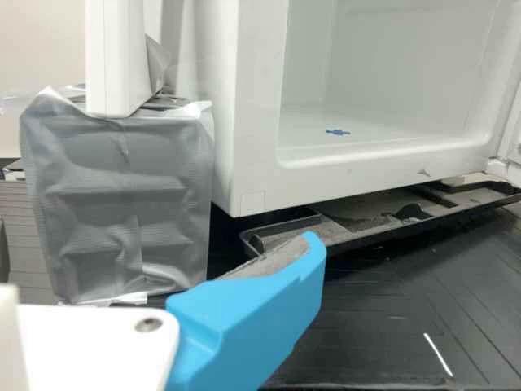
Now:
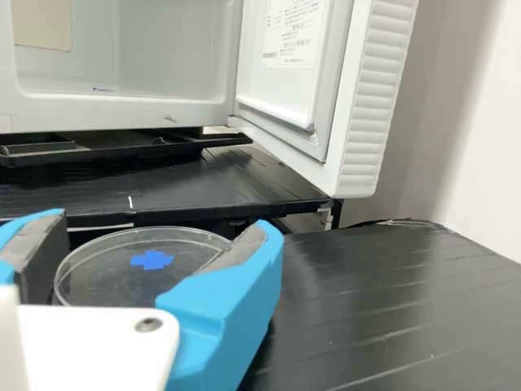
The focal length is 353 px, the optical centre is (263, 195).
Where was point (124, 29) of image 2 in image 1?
[339, 45]
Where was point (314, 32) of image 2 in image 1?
out of view
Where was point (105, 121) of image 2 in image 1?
[355, 186]
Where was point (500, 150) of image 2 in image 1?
out of view
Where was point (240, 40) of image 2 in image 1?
out of view
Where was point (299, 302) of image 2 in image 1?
out of view
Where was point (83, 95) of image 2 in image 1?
[338, 156]
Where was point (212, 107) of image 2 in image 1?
[472, 151]
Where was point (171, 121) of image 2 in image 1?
[425, 175]
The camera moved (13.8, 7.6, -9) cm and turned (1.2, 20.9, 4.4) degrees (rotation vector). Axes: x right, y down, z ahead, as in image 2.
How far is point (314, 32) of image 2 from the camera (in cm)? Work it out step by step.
In image 1: out of view, so can't triangulate
Depth by eye ≈ 27.9 cm
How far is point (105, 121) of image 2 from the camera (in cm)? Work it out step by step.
In image 1: (355, 186)
Lens distortion: small
With the camera's turn undone = (355, 186) rotated by (-1.2, -20.9, -4.4) degrees = (224, 192)
Shift in x = 224 - 105 = 119 px
Pixels from centre = 224 - 263 = -39 px
Depth = (focal length × move right - pixels from centre × move ahead) / shift = (353 × 13.8 - (-39) × (-9)) / 119 = (4871.4 - 351) / 119 = 4520.4 / 119 = 38.0 cm
